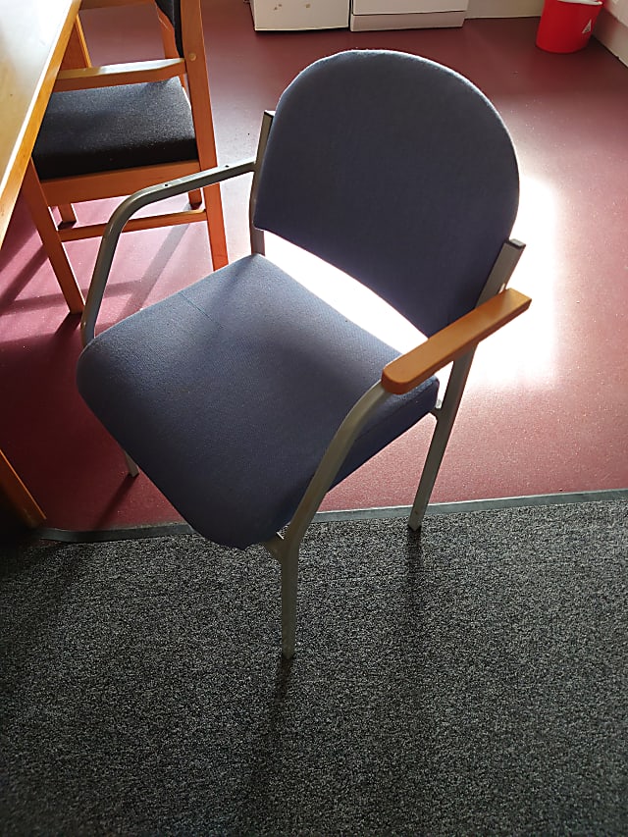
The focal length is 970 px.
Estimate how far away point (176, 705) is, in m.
1.522
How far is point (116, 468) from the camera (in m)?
1.845
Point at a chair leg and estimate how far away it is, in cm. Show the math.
Location: (440, 440)
Edges: (412, 528), (471, 351)
Apparent span = √((471 - 412)² + (528 - 351)²) = 187 px
Real span ≈ 28.9 cm
Distance = focal length × real span / apparent span = 970 × 28.9 / 187 = 149.9 cm
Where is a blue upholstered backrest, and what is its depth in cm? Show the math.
Location: (392, 180)
Edges: (299, 76), (484, 282)
Apparent span = √((484 - 299)² + (282 - 76)²) = 277 px
Real span ≈ 37.9 cm
Distance = focal length × real span / apparent span = 970 × 37.9 / 277 = 132.7 cm
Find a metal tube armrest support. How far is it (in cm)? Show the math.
Location: (131, 210)
Edges: (80, 334), (251, 159)
Apparent span = √((251 - 80)² + (334 - 159)²) = 245 px
Real span ≈ 37.0 cm
Distance = focal length × real span / apparent span = 970 × 37.0 / 245 = 146.5 cm
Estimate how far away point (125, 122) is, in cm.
191.2
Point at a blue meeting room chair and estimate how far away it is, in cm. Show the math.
Location: (293, 354)
Edges: (181, 511), (465, 79)
Apparent span = √((465 - 181)² + (511 - 79)²) = 517 px
Real span ≈ 72.3 cm
Distance = focal length × real span / apparent span = 970 × 72.3 / 517 = 135.6 cm
